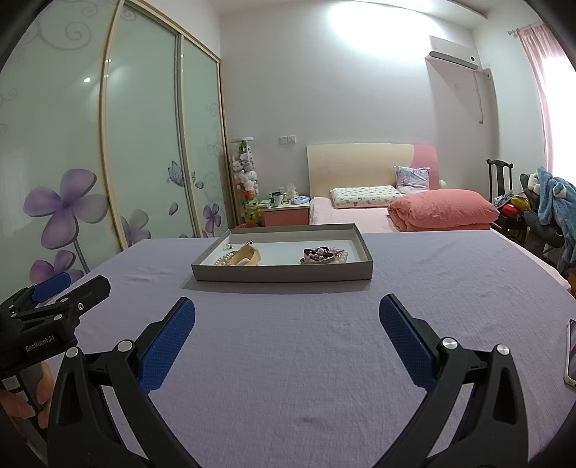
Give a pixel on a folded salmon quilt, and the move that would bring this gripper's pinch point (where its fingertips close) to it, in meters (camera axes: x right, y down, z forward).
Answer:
(442, 211), offset (0.896, -0.167, 0.927)

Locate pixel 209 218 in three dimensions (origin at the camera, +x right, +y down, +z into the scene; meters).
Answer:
(-0.714, -0.141, 1.944)

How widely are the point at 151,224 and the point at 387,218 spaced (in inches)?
64.96

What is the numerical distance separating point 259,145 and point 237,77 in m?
0.894

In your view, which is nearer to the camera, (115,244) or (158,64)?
(115,244)

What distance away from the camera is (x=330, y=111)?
2.075 m

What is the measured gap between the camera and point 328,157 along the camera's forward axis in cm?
219.2

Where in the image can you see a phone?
(571, 353)

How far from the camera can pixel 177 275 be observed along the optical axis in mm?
423

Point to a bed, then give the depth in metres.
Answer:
(364,215), 1.666 metres

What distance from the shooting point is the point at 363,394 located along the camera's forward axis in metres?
0.162

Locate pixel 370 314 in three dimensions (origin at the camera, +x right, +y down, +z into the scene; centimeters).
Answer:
(11.2, 10.9, 27.2)

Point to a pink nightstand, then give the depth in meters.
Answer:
(286, 215), 2.153 meters

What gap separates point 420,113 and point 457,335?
8.559 ft

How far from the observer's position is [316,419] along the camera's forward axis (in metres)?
0.145

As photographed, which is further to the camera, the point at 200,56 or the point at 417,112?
the point at 417,112

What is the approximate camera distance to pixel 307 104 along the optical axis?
81.87 inches

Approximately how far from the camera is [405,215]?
1267 mm

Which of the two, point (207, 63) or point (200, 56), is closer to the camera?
point (200, 56)

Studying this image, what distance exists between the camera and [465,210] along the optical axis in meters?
1.014

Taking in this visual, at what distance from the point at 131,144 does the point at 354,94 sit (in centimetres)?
213.7
